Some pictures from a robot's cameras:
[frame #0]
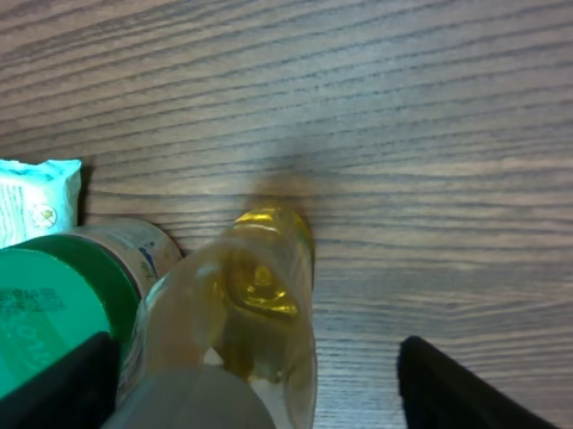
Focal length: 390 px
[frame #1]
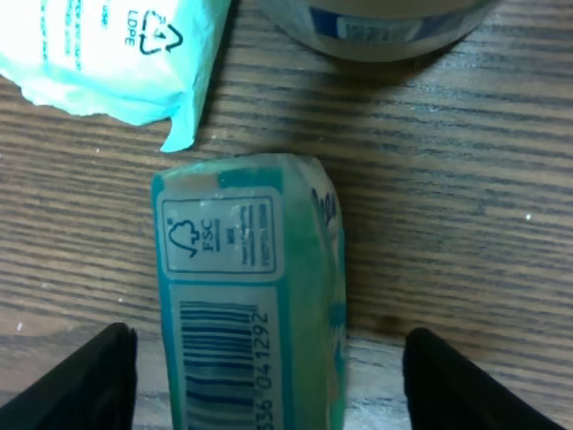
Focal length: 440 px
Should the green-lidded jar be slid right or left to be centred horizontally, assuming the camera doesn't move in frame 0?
Right.
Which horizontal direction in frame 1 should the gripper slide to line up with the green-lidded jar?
Right.
